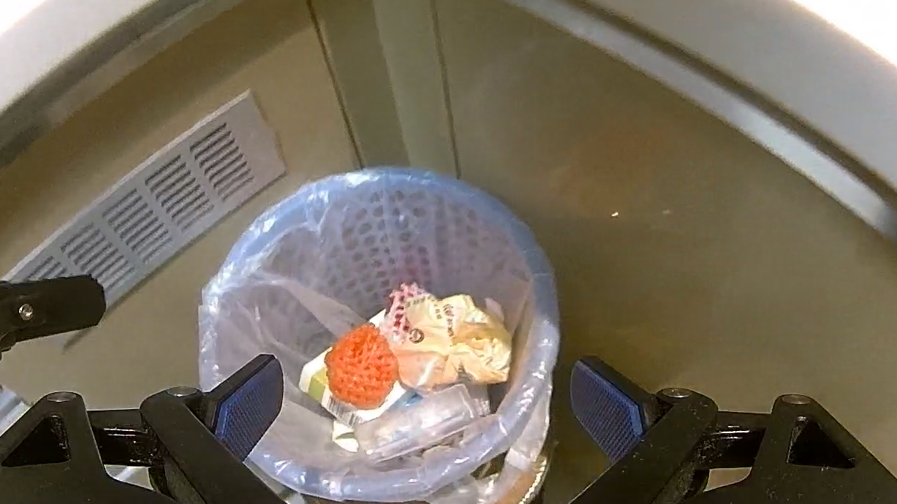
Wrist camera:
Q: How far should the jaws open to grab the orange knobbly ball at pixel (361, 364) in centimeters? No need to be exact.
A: Approx. 6 centimeters.
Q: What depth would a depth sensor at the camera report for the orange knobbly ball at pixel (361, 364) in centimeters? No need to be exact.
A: Approx. 40 centimeters.
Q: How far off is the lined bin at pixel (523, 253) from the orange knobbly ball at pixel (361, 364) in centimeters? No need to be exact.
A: Approx. 15 centimeters.
